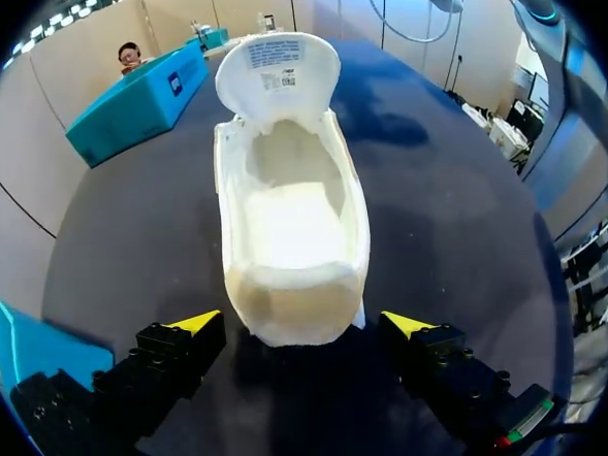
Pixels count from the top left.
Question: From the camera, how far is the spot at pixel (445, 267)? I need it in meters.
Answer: 0.181 meters

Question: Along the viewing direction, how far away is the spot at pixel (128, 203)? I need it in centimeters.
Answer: 26.0 centimeters

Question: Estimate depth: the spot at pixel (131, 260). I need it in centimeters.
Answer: 20.9 centimeters

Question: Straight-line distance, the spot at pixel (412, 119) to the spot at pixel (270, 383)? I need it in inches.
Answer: 16.4 inches

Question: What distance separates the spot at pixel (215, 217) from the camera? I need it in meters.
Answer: 0.230 meters

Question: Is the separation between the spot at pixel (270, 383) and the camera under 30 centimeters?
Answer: yes

